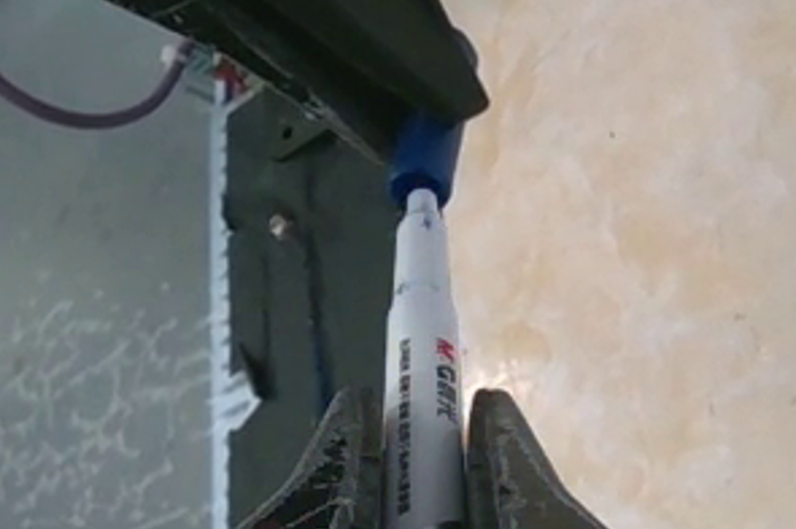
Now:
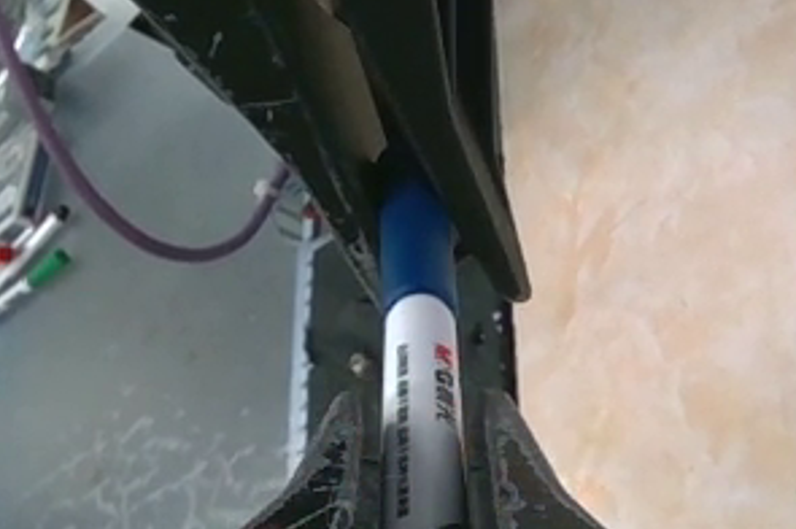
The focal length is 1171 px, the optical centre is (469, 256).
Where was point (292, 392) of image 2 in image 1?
[212, 262]
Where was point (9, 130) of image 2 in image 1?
out of view
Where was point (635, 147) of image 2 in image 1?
out of view
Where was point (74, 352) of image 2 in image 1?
out of view
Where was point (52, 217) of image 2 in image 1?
out of view
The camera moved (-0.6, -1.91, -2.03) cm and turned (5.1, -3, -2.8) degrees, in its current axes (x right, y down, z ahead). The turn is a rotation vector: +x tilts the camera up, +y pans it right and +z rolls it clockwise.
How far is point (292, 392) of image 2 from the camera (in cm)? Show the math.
Same point in image 1: (212, 262)
Lens distortion: small
With the camera's turn undone = (212, 262) rotated by (-5.1, 3, 2.8) degrees = (272, 355)
Parallax in y = 355 - 392 = -37 px
Pixels from centre = 355 - 256 = 99 px
Depth = (focal length * move down - pixels from centre * move ahead) / parallax = (1171 * (-1.91) - 99 * (-2.03)) / (-37) = (-2236.61 - (-200.97)) / (-37) = -2035.64 / (-37) = 55.0 cm
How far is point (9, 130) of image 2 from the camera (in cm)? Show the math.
Same point in image 1: out of view, so can't triangulate
Estimated depth: about 92.5 cm
